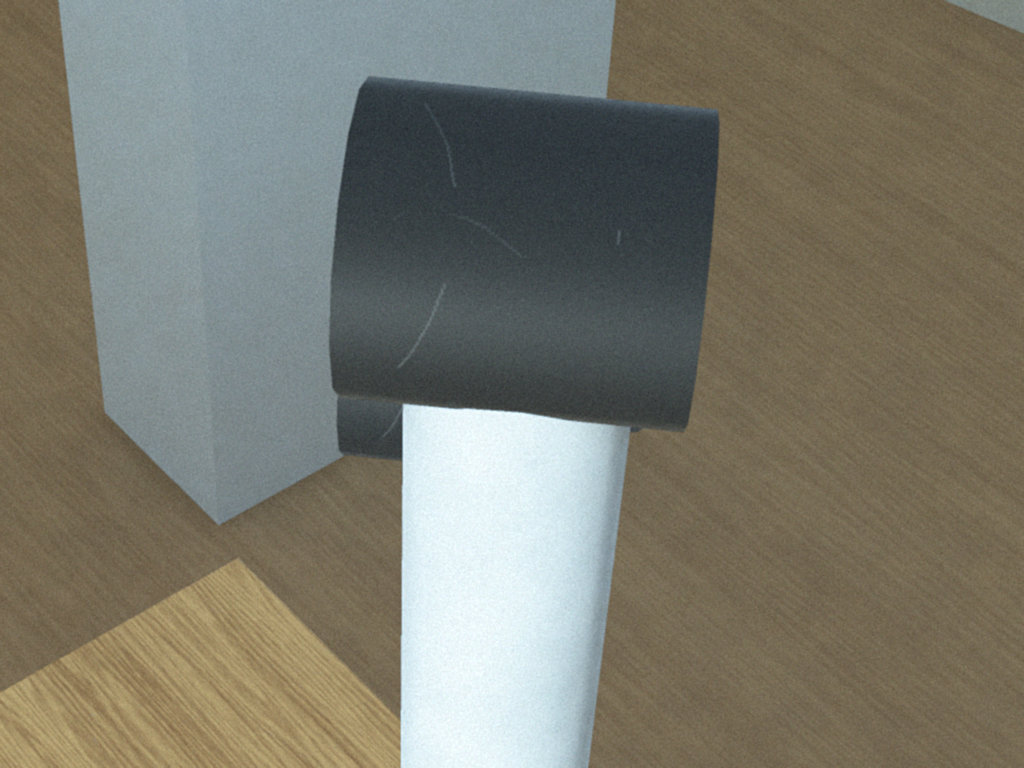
Of the point at (92, 611) and the point at (561, 656), the one farther from the camera is the point at (92, 611).
Between the point at (247, 702) and the point at (99, 126), the one closer to the camera is the point at (247, 702).
The point at (507, 419) has a depth from the camera of 0.435 metres.
The point at (342, 318) is at a depth of 0.409 metres.
